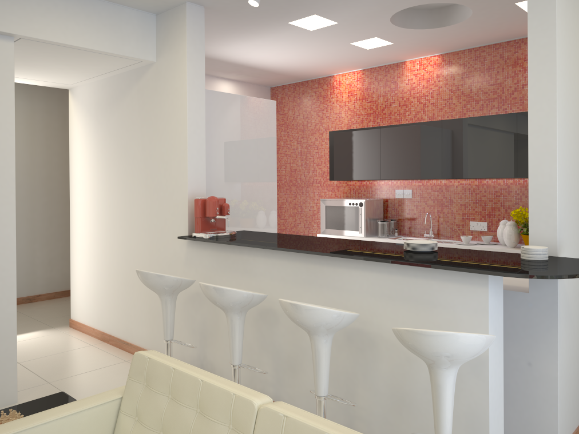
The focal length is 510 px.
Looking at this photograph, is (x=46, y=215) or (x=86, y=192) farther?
(x=46, y=215)

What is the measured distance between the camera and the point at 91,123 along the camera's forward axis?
5.45m

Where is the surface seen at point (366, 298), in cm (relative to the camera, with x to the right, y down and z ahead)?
(46, 49, 308)

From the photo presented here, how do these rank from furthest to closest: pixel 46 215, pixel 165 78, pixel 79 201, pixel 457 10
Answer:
pixel 46 215
pixel 79 201
pixel 457 10
pixel 165 78

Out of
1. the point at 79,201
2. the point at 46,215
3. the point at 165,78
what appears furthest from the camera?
the point at 46,215

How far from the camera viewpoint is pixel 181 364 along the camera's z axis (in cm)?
205

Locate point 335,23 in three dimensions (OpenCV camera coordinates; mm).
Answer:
(447, -1876, 4816)

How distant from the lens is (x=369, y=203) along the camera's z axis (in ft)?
20.7

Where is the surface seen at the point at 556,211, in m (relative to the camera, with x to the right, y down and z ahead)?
(1.53, -0.03, 2.90)

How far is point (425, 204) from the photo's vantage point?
619 cm

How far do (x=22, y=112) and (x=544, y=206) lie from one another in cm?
676

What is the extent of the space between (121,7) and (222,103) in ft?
3.92

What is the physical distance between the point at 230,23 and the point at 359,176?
2.57 m

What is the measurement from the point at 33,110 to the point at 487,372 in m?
6.86

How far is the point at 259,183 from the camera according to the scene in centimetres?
512

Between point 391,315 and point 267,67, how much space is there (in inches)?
179

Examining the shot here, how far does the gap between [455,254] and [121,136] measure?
11.4 ft

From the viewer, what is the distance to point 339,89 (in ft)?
22.9

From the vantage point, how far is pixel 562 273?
2.38 m

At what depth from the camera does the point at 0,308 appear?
12.5 ft

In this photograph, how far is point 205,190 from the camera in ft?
14.5

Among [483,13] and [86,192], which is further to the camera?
[86,192]

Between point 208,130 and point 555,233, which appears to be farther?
point 208,130
